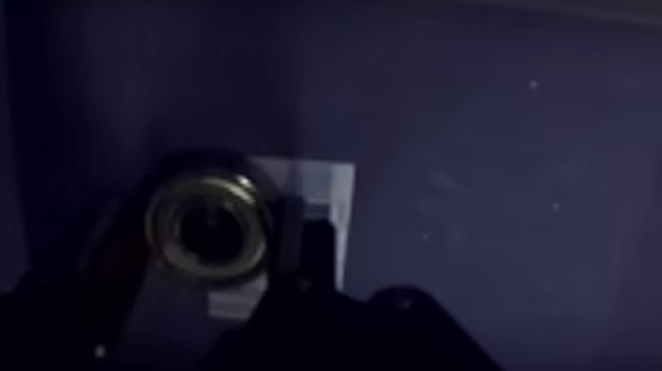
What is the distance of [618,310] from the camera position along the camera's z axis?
201mm

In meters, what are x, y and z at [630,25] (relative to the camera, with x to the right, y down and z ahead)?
(0.072, -0.038, 0.163)

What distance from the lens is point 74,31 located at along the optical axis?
0.542ft

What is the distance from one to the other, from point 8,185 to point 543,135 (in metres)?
0.129

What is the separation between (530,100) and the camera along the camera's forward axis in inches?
6.78

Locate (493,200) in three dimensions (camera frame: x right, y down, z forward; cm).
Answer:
(4.1, 0.4, 18.5)

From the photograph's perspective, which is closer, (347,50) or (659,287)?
(347,50)

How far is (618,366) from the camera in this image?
21.1cm

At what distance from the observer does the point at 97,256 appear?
14.8 centimetres

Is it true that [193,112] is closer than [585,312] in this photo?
Yes

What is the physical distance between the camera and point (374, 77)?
17.0cm

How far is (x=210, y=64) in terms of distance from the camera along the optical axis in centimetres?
16.9

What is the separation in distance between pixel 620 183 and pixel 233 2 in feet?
0.353

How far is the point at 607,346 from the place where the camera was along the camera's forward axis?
207 millimetres

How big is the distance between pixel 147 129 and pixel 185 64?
0.065 ft

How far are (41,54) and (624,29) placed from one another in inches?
5.53

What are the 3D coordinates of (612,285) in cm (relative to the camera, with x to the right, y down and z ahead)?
(8.0, 2.9, 19.7)

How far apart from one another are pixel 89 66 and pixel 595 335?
158 mm

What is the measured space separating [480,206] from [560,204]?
0.022 metres

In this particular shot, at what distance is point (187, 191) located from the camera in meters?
0.173

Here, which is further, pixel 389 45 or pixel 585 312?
pixel 585 312
